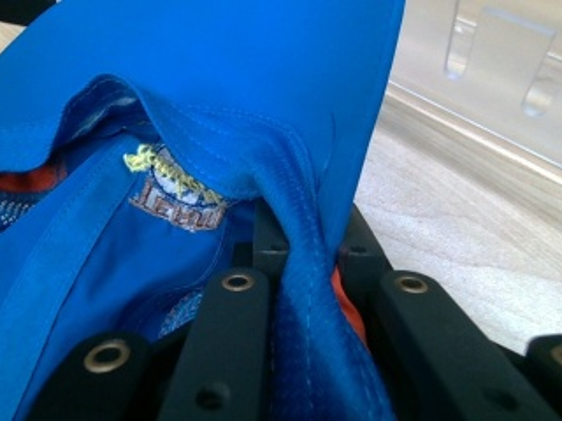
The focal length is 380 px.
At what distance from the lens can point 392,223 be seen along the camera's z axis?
7.54 inches

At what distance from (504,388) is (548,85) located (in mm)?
158

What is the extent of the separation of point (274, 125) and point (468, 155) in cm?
10.9

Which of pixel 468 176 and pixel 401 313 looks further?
pixel 468 176

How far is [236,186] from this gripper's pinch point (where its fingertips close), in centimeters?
2.6

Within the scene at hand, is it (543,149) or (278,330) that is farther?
(543,149)

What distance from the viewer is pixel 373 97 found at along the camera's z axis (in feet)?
0.42

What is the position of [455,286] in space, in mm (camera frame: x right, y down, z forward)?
(80, 35, 176)

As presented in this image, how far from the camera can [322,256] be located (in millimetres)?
82

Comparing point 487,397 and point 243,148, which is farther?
point 243,148

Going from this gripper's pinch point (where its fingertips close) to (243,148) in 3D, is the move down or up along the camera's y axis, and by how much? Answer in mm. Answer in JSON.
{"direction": "up", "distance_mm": 29}

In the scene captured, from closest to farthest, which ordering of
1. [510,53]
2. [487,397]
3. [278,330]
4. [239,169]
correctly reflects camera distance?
[487,397]
[278,330]
[239,169]
[510,53]

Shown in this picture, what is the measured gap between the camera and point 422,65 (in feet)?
0.65

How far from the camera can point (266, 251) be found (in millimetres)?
83

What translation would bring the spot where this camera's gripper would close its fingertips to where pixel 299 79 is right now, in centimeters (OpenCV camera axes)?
(0.2, -6.2, 5.0)

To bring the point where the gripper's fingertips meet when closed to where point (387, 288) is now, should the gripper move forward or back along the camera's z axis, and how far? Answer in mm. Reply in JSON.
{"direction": "back", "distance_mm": 39}

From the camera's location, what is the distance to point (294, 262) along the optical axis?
0.08m

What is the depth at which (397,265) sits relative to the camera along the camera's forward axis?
18.3 cm

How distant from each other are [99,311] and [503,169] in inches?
7.53

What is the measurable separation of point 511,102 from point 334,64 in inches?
3.52

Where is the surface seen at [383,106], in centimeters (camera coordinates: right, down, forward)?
(5.9, -6.0, 21.9)

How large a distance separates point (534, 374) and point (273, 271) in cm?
4.9

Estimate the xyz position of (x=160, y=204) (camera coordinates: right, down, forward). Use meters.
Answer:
(-0.047, -0.002, 0.147)

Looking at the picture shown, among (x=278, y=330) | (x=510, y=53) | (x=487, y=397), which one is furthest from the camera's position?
(x=510, y=53)

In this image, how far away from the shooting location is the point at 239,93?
170mm

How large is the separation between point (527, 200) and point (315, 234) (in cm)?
14.8

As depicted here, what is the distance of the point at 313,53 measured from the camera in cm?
16.3
